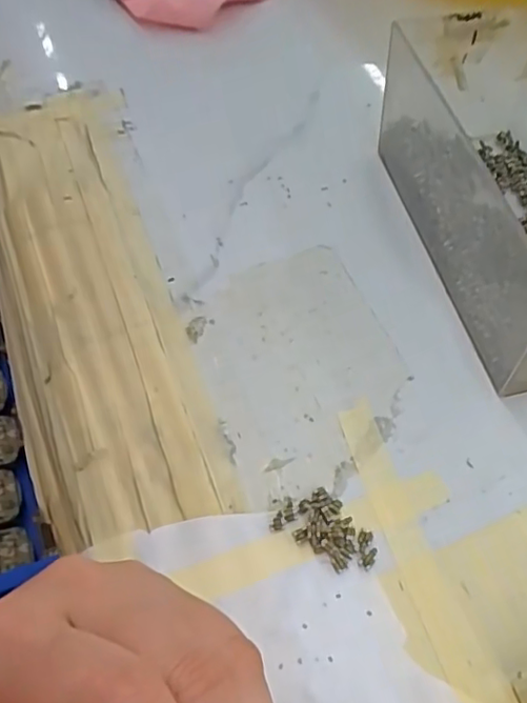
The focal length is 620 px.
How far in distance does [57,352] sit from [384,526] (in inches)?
6.19

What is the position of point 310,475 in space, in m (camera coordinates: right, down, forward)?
(0.020, 0.052, 0.250)

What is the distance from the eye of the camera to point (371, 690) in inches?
7.86

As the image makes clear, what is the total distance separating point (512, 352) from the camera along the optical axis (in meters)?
0.267

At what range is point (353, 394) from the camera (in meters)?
0.272

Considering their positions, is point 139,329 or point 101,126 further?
point 101,126

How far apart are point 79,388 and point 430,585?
0.535ft

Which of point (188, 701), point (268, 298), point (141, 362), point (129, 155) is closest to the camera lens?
point (188, 701)

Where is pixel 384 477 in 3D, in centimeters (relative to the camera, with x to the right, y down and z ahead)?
(5.1, 5.3, 24.9)

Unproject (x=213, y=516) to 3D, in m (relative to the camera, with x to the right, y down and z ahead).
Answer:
(-0.019, 0.064, 0.237)

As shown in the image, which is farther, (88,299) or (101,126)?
(101,126)

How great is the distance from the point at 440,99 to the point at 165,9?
0.189 metres

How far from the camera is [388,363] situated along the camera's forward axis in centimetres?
28.0

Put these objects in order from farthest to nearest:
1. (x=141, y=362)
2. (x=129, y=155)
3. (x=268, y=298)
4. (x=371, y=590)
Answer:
(x=129, y=155) > (x=268, y=298) > (x=141, y=362) > (x=371, y=590)

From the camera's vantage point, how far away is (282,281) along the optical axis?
311 millimetres

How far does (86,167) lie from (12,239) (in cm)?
5.8

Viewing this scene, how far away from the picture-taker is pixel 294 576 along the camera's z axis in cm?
22.4

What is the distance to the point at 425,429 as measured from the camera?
262 millimetres

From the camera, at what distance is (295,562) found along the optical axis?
227mm

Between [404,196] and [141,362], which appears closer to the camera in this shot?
[141,362]

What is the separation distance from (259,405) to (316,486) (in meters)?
0.045

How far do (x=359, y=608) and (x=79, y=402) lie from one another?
0.140 meters

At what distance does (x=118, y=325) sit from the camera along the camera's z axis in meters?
0.289
